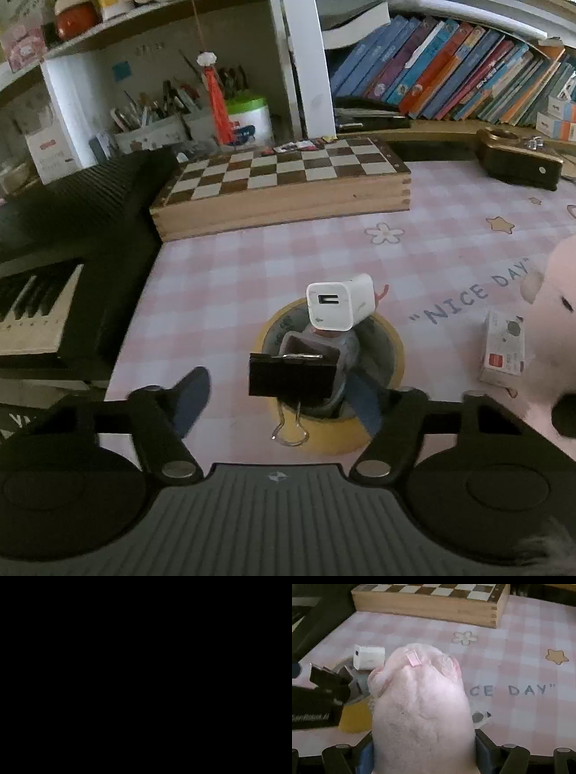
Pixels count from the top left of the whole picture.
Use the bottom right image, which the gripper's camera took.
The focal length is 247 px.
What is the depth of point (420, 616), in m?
0.425
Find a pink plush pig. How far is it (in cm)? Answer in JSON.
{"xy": [421, 711], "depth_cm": 11.0}
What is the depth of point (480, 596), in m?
0.373
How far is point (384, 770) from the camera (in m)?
0.111
